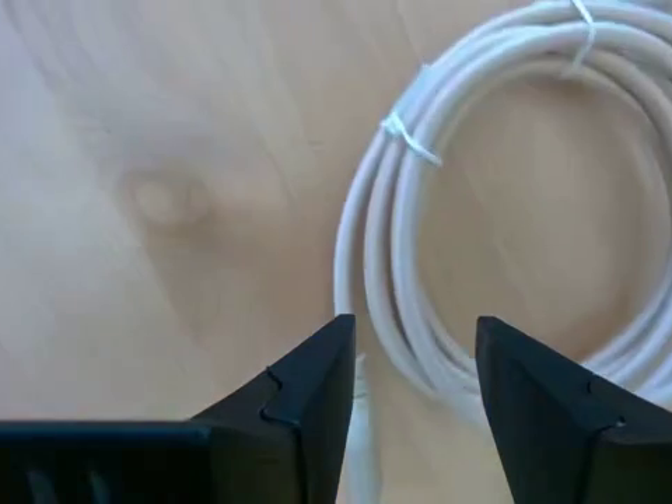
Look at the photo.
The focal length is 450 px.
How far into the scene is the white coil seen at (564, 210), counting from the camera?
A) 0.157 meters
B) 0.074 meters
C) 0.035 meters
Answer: A) 0.157 meters
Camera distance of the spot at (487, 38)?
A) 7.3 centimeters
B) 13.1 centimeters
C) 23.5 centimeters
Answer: B) 13.1 centimeters
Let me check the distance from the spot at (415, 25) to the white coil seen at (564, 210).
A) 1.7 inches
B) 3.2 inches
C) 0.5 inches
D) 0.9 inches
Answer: B) 3.2 inches
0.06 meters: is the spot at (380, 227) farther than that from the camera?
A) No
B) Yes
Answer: B) Yes
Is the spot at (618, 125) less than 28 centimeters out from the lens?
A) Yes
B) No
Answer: A) Yes
